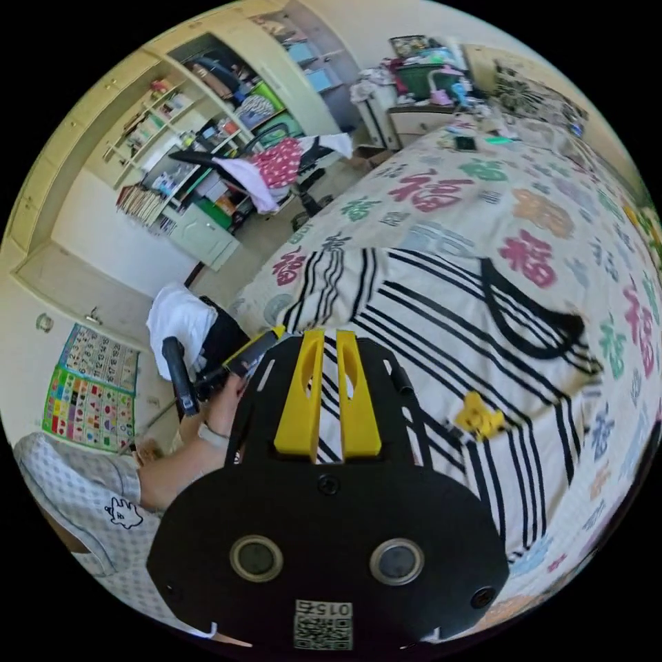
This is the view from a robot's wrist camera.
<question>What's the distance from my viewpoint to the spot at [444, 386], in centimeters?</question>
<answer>I'd say 24.0 centimeters.</answer>
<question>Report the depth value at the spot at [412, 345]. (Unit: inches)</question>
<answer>About 11.1 inches from the camera.</answer>
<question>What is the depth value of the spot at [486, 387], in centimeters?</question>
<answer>It's 21.0 centimeters away.</answer>
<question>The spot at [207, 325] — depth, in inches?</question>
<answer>12.8 inches, roughly.</answer>
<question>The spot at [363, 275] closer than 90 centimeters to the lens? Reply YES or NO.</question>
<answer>YES</answer>
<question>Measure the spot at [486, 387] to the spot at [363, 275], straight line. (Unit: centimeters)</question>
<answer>~28.8 centimeters</answer>
